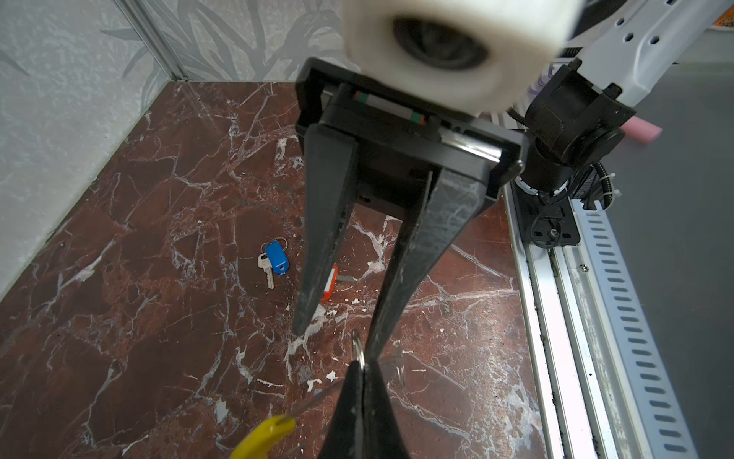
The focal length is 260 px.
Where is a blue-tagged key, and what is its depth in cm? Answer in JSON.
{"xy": [273, 251], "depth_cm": 36.2}
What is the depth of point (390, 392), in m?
0.28
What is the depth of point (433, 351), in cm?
29.5
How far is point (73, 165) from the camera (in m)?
0.47
